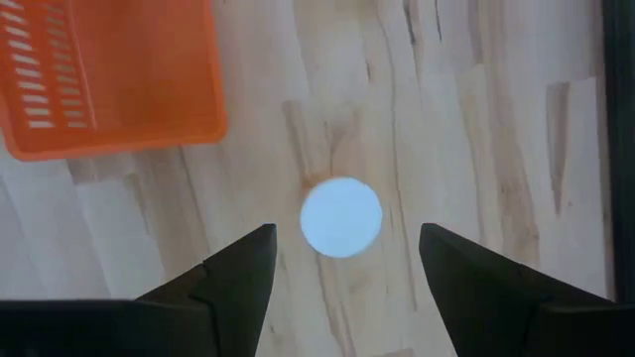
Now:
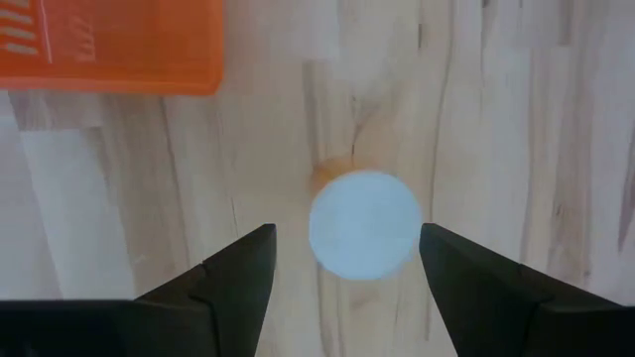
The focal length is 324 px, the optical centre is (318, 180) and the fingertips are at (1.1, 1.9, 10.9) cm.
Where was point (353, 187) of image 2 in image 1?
[328, 190]
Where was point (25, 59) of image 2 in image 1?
[79, 132]
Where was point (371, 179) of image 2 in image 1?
[340, 183]
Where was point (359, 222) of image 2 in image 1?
[335, 214]
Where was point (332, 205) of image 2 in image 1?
[316, 207]
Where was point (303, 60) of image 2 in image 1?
[282, 102]
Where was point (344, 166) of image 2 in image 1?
[324, 177]
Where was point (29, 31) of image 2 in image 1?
[80, 110]
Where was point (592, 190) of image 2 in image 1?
[526, 169]
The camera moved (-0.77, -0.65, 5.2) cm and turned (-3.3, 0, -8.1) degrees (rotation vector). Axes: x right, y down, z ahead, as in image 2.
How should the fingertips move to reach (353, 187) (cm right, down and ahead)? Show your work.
Same point in image 1: (328, 190)
Lens distortion: small
Without the rotation = (328, 190) rotated by (3.3, 0, 8.1) degrees = (328, 173)
Shift in x = 328 − 353 = -25 px
Pixels from centre = 328 − 318 = 10 px
Depth = (focal length × move right − pixels from centre × move ahead) ÷ shift = (324 × (-0.77) − 10 × 5.2) ÷ (-25) = (-249.48 − 52) ÷ (-25) = -301.48 ÷ (-25) = 12.1 cm
Right of the camera = (x − centre x) × depth ÷ focal length = (353 − 318) × 12.1 ÷ 324 = 1.3 cm
Down from the camera = (y − centre y) × depth ÷ focal length = (187 − 180) × 12.1 ÷ 324 = 0.3 cm
Offset = (right, down, depth) − fingertips = (1.3, 0.3, 12.1) − (1.1, 1.9, 10.9) = (0.2, -1.6, 1.2) cm
Would the fingertips close on that exact spot? no
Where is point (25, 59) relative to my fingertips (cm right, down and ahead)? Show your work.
Same point in image 1: (79, 132)
Lens distortion: small
Without the rotation = (79, 132) rotated by (3.3, 0, 8.1) degrees = (86, 79)
Shift in x = 86 − 25 = 61 px
Pixels from centre = 86 − 318 = -232 px
Depth = (focal length × move right − pixels from centre × move ahead) ÷ shift = (324 × (-0.77) − (-232) × 5.2) ÷ 61 = (-249.48 − (-1206.4)) ÷ 61 = 956.92 ÷ 61 = 15.7 cm
Right of the camera ≈ -14.4 cm
Down from the camera ≈ -6.0 cm
Offset = (right, down, depth) − fingertips = (-14.4, -6.0, 15.7) − (1.1, 1.9, 10.9) = (-15.5, -7.9, 4.8) cm
Would the fingertips close on that exact spot? no
